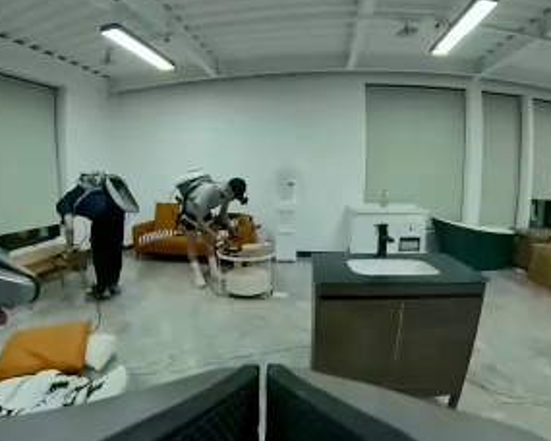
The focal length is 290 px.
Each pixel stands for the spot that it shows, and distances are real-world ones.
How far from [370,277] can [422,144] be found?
3.496 metres

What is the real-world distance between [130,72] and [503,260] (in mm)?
6229

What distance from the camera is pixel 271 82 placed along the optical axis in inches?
159.63

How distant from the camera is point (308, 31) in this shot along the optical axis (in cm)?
311.4

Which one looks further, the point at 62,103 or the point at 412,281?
the point at 62,103

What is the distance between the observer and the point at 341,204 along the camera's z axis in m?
4.087

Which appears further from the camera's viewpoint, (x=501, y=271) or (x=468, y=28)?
(x=501, y=271)

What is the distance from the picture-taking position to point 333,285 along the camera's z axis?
119.7cm

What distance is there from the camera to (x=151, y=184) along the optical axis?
4496 millimetres

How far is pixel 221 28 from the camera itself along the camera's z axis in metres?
2.958

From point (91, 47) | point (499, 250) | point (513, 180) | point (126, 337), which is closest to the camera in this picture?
point (126, 337)

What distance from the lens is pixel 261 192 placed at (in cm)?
424.4

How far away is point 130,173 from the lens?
452.6cm

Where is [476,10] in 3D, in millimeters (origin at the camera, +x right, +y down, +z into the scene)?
(1595, -1666, 1792)

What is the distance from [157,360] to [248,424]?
6.673 ft

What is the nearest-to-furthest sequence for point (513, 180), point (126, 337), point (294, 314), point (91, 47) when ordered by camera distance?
1. point (126, 337)
2. point (294, 314)
3. point (91, 47)
4. point (513, 180)

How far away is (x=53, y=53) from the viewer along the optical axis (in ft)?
9.763

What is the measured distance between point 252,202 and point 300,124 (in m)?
1.313

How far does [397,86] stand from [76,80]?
15.418 feet

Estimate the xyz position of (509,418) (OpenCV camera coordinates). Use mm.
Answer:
(1233, 1018, 1114)

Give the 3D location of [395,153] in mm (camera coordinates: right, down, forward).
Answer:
(1725, -965, 4028)

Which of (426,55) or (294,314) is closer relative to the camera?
(294,314)

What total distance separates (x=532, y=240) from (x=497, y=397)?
9.269ft
